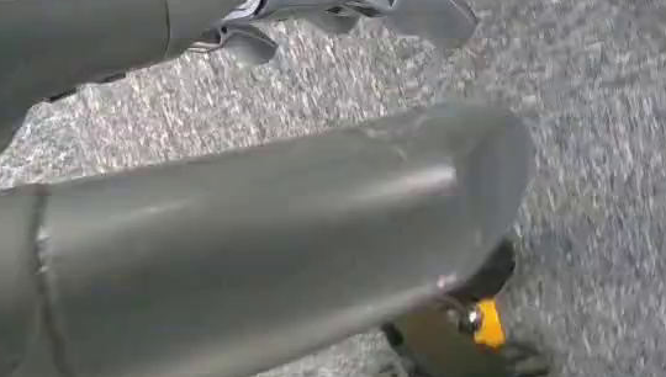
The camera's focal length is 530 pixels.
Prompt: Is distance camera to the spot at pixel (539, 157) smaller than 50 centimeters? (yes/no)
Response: yes

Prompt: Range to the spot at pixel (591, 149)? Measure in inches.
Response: 8.4 inches.

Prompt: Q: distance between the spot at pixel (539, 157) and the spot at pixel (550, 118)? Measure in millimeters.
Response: Looks like 17 millimeters.

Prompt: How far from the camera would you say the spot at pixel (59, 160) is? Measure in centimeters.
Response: I'd estimate 27.2 centimeters.

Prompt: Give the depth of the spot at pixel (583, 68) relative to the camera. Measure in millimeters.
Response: Estimated at 208 millimeters.

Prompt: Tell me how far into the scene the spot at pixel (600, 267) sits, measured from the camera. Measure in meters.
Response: Around 0.225 meters.

